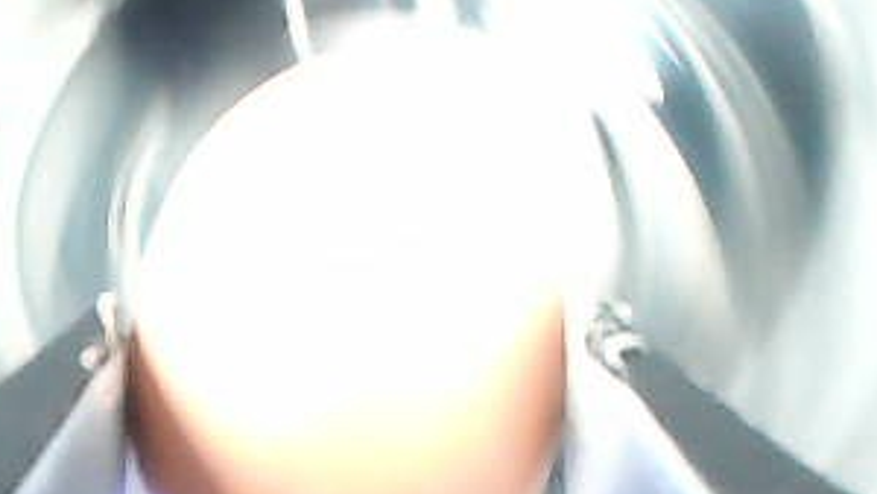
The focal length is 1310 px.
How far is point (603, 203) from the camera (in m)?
0.35
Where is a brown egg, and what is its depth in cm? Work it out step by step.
Position in the image: (343, 302)
Edges: (133, 350), (562, 350)
Apparent size = 562 - 133 = 429 px
Actual size ≈ 3.9 cm
Depth = focal length * actual size / apparent size = 1310 * 3.9 / 429 = 11.9 cm
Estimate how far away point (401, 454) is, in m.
0.11
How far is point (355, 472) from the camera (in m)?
0.11
